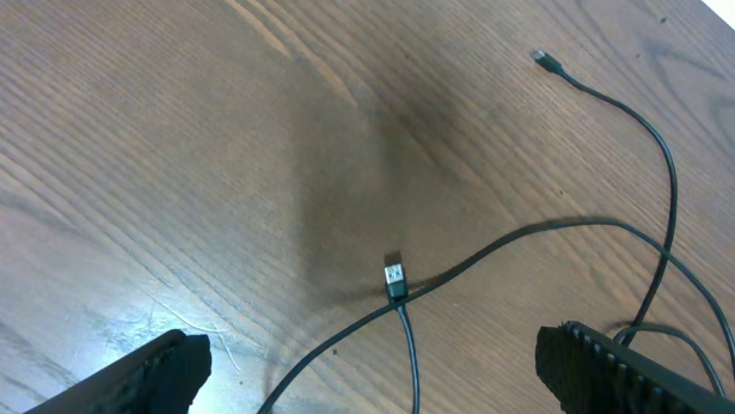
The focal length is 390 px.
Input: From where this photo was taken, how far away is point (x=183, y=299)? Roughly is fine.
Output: 10 inches
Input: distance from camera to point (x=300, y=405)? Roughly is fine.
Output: 10 inches
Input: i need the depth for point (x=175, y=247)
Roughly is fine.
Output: 10 inches
